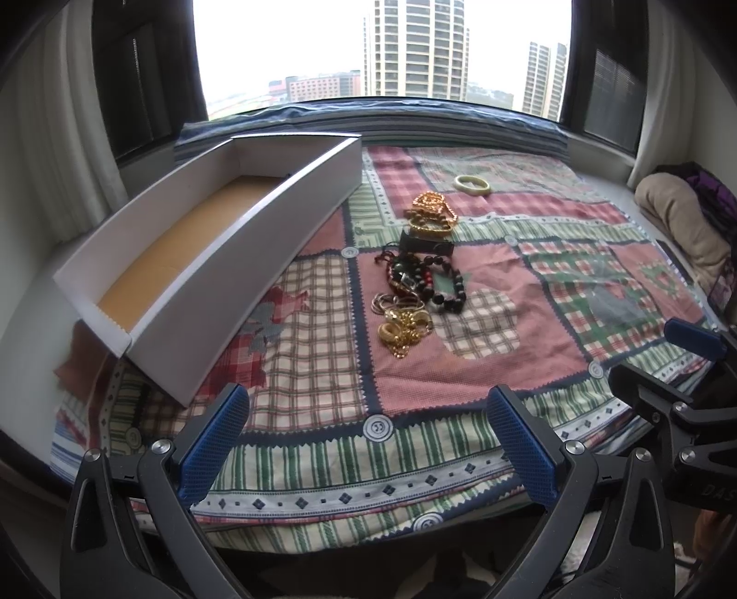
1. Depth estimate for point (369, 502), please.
Around 16.7 centimetres.
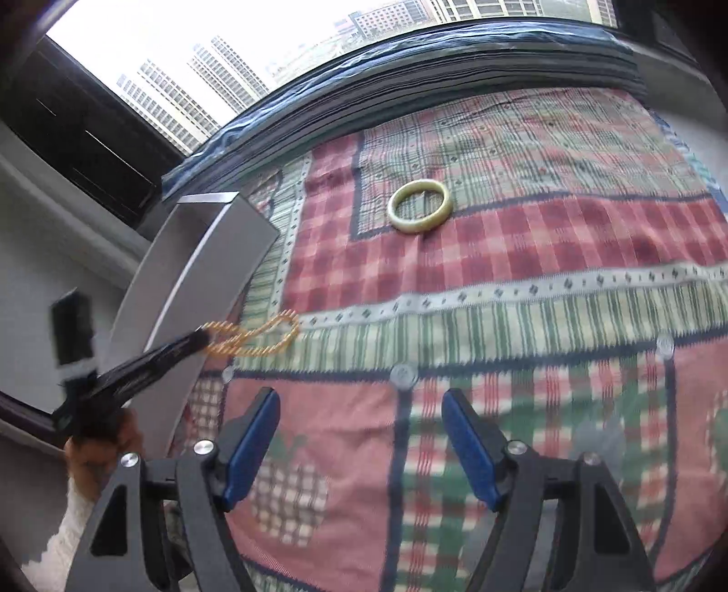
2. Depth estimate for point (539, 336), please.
Around 19.1 centimetres.
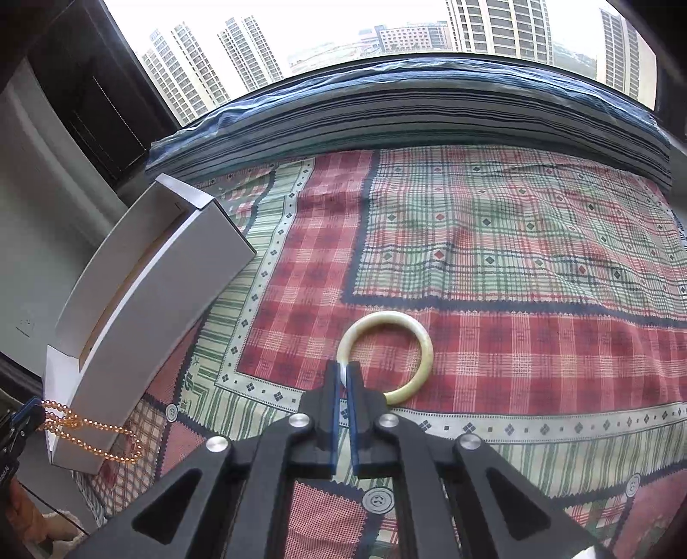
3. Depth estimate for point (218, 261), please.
Around 28.6 centimetres.
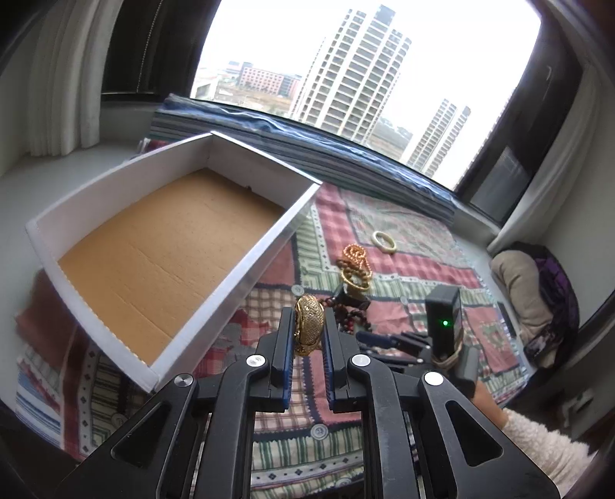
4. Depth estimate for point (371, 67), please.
Around 61.0 centimetres.
